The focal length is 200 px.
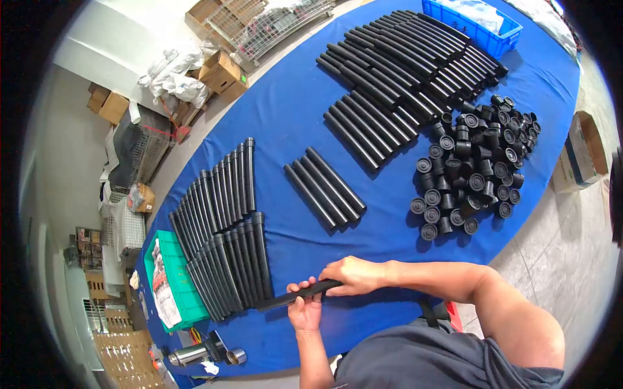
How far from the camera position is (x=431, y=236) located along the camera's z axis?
0.36m

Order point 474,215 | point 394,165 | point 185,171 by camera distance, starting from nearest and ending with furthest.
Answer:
point 474,215, point 394,165, point 185,171

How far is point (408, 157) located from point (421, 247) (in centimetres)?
20.5

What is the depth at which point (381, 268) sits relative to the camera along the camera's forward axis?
0.36 meters

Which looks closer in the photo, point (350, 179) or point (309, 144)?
point (350, 179)

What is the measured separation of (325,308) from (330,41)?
34.87 inches

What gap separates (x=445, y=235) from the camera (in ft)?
1.17

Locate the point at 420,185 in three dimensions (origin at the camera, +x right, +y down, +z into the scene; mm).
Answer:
(215, -26, 398)

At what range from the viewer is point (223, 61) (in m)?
1.39

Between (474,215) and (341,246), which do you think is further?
(341,246)

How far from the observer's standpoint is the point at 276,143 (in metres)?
0.58

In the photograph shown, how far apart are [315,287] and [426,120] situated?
1.531ft

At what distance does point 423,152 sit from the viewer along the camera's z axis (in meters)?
0.42

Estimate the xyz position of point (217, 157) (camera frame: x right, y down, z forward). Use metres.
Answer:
(-0.417, -0.157, 0.697)

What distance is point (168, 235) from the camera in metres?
0.62

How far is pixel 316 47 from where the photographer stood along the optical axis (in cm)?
60.3

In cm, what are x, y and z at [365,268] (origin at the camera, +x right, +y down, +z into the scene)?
(8.2, 13.7, 36.0)

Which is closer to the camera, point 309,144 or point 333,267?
point 333,267

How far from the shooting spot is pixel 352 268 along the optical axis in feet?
1.18

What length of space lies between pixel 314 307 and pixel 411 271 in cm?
24.1

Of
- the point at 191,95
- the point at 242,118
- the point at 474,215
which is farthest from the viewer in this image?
the point at 191,95

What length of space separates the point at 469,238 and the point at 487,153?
0.604 ft

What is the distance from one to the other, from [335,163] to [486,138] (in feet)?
1.20
